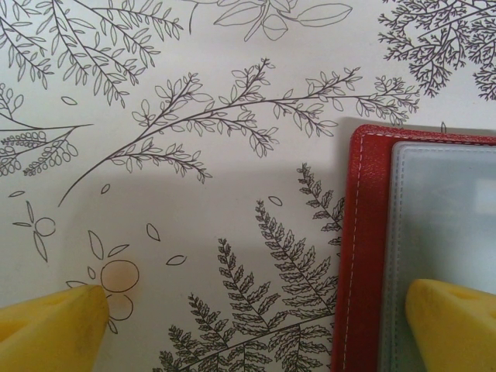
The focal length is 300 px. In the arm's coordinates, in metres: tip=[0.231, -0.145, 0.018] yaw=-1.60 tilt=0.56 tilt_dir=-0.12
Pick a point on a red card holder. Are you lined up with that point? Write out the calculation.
Red card holder: at (355, 345)
Spot straight below the gripper: (255, 291)
Error right in the picture ≈ 0.033 m
Error up in the picture ≈ -0.017 m
Picture right, in the arm's axes = (cos(yaw), sin(yaw)) = (cos(-1.60), sin(-1.60)) = (-0.029, -1.000)
Picture up, in the arm's axes = (-sin(yaw), cos(yaw)) = (1.000, -0.029)
Move = error right · picture right + error up · picture up = 0.033 · (-0.029, -1.000) + (-0.017) · (1.000, -0.029) = (-0.018, -0.033) m
Goal = tip + move = (0.231, -0.145) + (-0.018, -0.033) = (0.213, -0.178) m
Length of the move = √((-0.018)² + (-0.033)²) = 0.038 m
Lined up (within 0.02 m)? 0.038 ≥ 0.02, so no
